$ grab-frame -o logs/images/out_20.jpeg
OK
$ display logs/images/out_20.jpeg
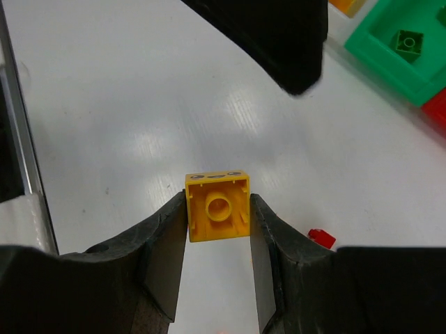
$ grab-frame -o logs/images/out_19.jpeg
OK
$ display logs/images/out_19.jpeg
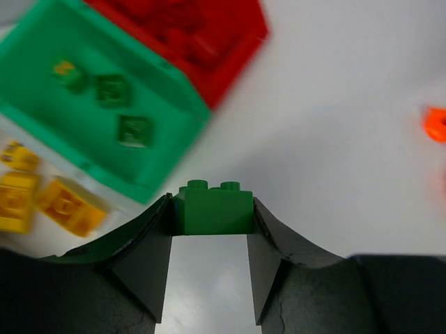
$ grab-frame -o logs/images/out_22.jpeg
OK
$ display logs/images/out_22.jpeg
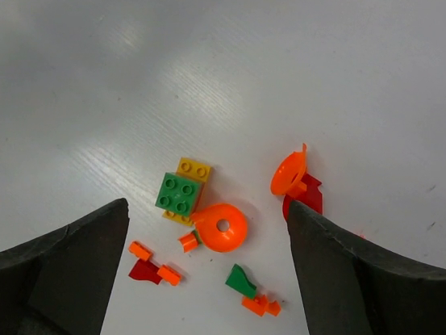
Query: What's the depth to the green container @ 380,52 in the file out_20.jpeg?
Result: Around 0.326 meters
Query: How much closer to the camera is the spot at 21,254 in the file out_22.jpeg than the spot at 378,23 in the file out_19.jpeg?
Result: 0.273 meters
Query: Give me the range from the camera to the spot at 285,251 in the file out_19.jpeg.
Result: Around 0.077 meters
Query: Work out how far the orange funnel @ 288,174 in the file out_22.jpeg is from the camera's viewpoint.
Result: Around 0.312 meters
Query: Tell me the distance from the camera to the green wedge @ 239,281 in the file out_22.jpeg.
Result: Around 0.314 meters
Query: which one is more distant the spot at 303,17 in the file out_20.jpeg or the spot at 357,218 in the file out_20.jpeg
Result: The spot at 357,218 in the file out_20.jpeg
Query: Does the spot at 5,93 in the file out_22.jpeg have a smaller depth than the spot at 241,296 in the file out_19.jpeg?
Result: No
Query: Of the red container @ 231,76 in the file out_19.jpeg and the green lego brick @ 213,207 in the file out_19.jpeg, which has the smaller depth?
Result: The green lego brick
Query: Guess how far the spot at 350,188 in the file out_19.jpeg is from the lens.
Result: Around 0.332 meters
